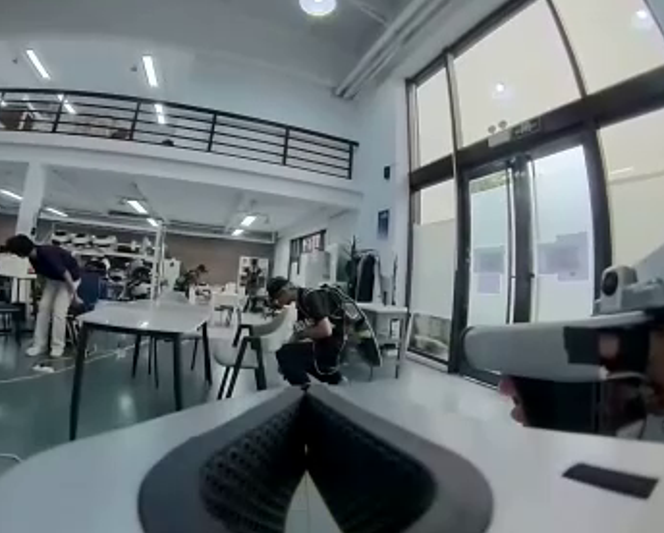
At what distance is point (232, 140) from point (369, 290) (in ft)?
10.078

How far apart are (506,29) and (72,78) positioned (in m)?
7.467

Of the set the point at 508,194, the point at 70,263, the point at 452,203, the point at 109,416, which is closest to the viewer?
the point at 109,416

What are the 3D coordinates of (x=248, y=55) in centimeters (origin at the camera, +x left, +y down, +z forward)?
(129.1, -340.3, 387.4)

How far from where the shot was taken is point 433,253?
3.771 metres

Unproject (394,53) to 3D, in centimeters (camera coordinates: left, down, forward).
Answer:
(-102.0, -322.1, 377.4)

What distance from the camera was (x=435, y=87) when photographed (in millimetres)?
3803

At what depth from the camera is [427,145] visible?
13.032 feet

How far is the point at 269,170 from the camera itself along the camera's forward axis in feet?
13.342

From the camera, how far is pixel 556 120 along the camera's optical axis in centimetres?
220.0

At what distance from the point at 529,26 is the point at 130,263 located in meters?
5.860

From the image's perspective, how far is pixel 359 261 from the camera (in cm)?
405.8

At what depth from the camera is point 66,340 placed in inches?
88.97

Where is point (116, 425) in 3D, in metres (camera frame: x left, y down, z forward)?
(1.243, 0.971, 1.341)

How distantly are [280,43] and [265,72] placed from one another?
1.856 feet

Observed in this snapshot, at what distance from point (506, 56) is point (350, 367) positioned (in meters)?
4.034

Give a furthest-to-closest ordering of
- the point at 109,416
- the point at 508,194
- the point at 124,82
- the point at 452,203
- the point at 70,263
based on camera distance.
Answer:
the point at 124,82 > the point at 452,203 > the point at 508,194 > the point at 70,263 > the point at 109,416

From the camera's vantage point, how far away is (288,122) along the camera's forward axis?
179.29 inches

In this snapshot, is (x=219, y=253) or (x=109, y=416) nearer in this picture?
(x=109, y=416)

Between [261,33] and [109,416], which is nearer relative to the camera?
[109,416]

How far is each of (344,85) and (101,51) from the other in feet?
14.699

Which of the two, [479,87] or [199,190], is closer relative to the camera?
[479,87]

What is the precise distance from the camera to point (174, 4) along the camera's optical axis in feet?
10.423
